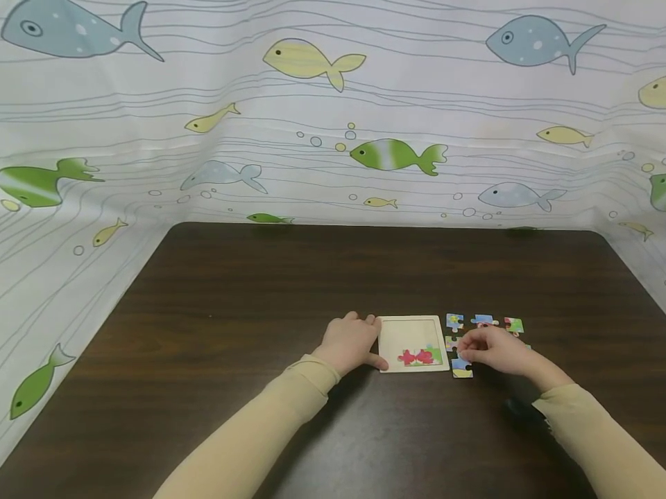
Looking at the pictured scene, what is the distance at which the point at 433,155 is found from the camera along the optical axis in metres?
0.56

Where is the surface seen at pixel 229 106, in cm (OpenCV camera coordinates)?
(-16.0, -24.9, 53.5)

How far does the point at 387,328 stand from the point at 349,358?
14.7 centimetres

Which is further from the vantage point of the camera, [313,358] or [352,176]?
[352,176]

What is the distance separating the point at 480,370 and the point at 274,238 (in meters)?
0.51

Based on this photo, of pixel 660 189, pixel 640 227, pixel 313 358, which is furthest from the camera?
pixel 640 227

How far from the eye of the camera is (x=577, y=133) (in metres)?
0.49

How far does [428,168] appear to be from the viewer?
586 mm

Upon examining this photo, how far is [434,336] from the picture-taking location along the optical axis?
0.53 metres

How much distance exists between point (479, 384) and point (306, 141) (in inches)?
20.52

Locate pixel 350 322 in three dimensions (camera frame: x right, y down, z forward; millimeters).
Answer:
(27, 121, 482)

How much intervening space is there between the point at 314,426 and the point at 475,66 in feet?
2.01

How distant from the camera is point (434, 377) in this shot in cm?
47.8

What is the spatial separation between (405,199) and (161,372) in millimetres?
531

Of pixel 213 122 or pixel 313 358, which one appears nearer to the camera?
pixel 313 358

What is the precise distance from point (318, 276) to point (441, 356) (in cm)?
27.6

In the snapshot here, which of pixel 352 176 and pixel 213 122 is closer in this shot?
pixel 213 122

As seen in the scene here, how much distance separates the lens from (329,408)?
0.47m

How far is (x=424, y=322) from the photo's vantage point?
55.0cm

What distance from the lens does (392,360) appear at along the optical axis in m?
0.50

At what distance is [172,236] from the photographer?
0.77 metres

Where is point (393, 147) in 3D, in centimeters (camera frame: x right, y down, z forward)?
(10.8, -20.2, 56.3)

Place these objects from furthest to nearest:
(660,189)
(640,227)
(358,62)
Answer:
(640,227), (660,189), (358,62)
